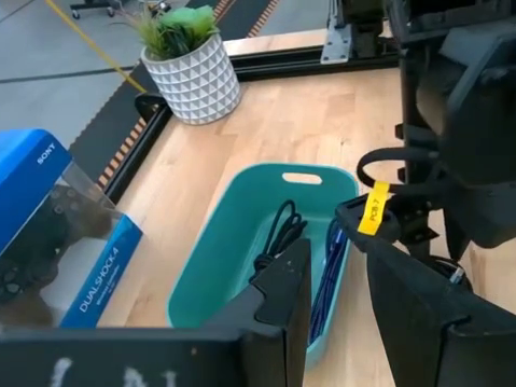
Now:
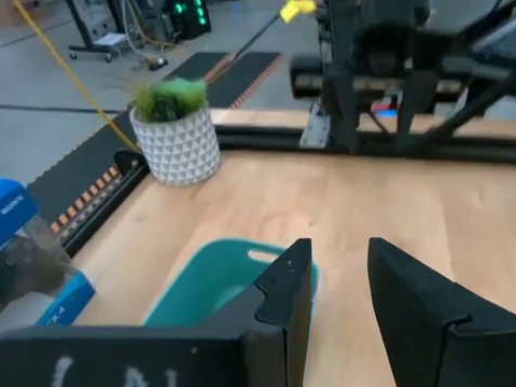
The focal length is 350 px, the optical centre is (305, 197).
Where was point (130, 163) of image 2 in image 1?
[152, 108]
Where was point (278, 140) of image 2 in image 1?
[298, 63]
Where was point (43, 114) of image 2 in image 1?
[63, 81]
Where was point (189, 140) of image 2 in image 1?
[205, 73]
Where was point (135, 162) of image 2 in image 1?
[156, 105]
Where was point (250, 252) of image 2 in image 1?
[284, 175]
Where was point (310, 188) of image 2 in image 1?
[337, 107]
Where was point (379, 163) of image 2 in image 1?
hidden
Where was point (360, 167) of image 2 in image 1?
[388, 78]
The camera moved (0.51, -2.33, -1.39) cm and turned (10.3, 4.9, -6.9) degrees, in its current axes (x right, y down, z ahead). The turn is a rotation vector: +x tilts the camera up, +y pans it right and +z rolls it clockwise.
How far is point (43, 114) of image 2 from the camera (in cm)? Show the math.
Same point in image 1: (63, 81)
Lens distortion: small
Corrected for the turn = (63, 81) rotated by (-10.3, -4.9, 6.9) degrees = (42, 113)
Shift in x = 42 - 43 = -1 px, too small to triangulate
Depth ≈ 297.4 cm
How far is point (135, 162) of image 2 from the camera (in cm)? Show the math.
Same point in image 1: (156, 105)
Lens distortion: small
Corrected for the turn = (156, 105) rotated by (-10.3, -4.9, 6.9) degrees = (134, 149)
Shift in y = 149 - 162 = -13 px
Pixels from centre = 149 - 197 = -48 px
Depth = (focal length · move down - pixels from centre · move ahead) / shift = (350 · (-2.33) - (-48) · (-1.39)) / (-13) = (-815.5 - 66.72) / (-13) = -882.22 / (-13) = 67.9 cm
